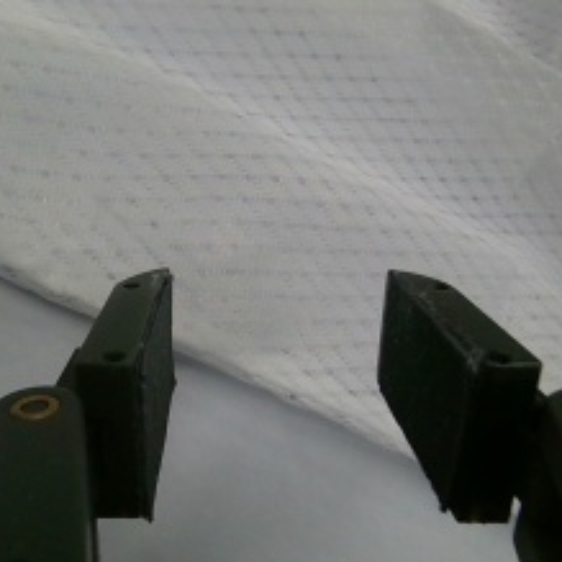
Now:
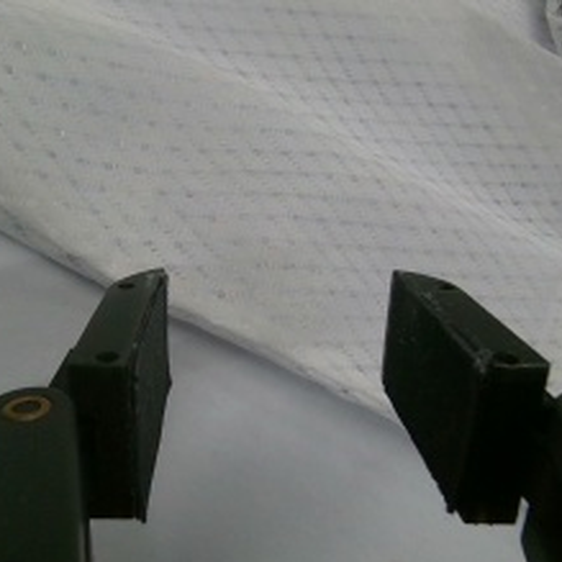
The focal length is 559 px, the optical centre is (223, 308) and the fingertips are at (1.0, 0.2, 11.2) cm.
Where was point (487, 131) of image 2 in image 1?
[446, 126]
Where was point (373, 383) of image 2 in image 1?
[323, 388]
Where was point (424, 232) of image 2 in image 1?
[375, 233]
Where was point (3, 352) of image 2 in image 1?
out of view
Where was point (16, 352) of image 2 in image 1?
out of view
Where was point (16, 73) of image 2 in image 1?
out of view
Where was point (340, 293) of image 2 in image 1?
[288, 298]
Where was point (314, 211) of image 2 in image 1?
[260, 214]
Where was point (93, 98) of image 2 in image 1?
[27, 104]
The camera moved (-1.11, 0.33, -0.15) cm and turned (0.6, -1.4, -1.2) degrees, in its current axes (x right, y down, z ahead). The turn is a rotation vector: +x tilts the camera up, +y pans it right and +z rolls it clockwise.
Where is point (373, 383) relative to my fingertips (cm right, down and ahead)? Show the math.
Same point in image 1: (323, 388)
Lens distortion: small
Corrected for the turn = (323, 388) rotated by (-0.6, 1.4, 1.2) degrees = (336, 397)
Disparity in x = 336 - 373 = -37 px
Pixels from centre = 336 - 223 = 113 px
Depth = (focal length × move right - pixels from centre × move ahead) / disparity = (559 × (-1.11) - 113 × (-0.15)) / (-37) = (-620.49 - (-16.95)) / (-37) = -603.54 / (-37) = 16.3 cm
Right of the camera = (x - centre x) × depth / focal length = (373 - 223) × 16.3 / 559 = 4.4 cm
Down from the camera = (y - centre y) × depth / focal length = (383 - 308) × 16.3 / 559 = 2.2 cm
From the fingertips = (right, down, depth) - fingertips = (4.4, 2.2, 16.3) - (1.0, 0.2, 11.2) = (3.4, 2.0, 5.1) cm
Between the fingers? no
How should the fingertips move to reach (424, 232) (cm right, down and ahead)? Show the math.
Same point in image 1: (375, 233)
Lens distortion: small
Corrected for the turn = (375, 233) rotated by (-0.6, 1.4, 1.2) degrees = (391, 242)
Disparity in x = 391 - 424 = -33 px
Pixels from centre = 391 - 223 = 168 px
Depth = (focal length × move right - pixels from centre × move ahead) / disparity = (559 × (-1.11) - 168 × (-0.15)) / (-33) = (-620.49 - (-25.2)) / (-33) = -595.29 / (-33) = 18.0 cm
Right of the camera = (x - centre x) × depth / focal length = (424 - 223) × 18.0 / 559 = 6.5 cm
Down from the camera = (y - centre y) × depth / focal length = (232 - 308) × 18.0 / 559 = -2.4 cm
From the fingertips = (right, down, depth) - fingertips = (6.5, -2.4, 18.0) - (1.0, 0.2, 11.2) = (5.5, -2.6, 6.8) cm
Between the fingers? no
